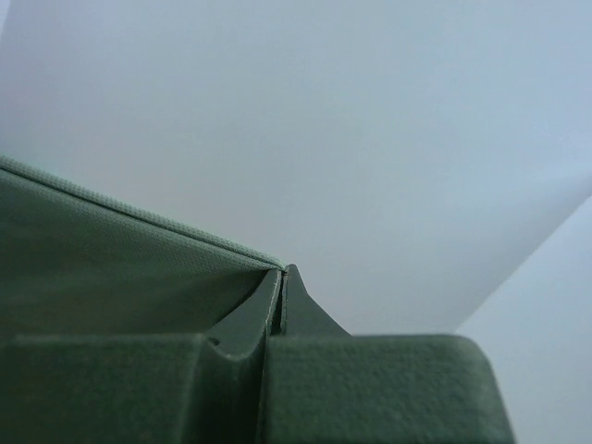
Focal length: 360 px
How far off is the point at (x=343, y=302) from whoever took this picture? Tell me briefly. Measured from the camera, the point at (x=343, y=302) is 79.8 centimeters away.
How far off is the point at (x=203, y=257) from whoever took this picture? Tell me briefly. Measured from the camera, the point at (x=203, y=257) is 13.1 centimeters away.
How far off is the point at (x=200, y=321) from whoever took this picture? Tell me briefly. Measured from the camera, the point at (x=200, y=321) is 15.3 centimeters away.
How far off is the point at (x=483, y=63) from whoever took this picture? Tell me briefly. Measured from the camera, the point at (x=483, y=63) is 63.9 centimeters away.
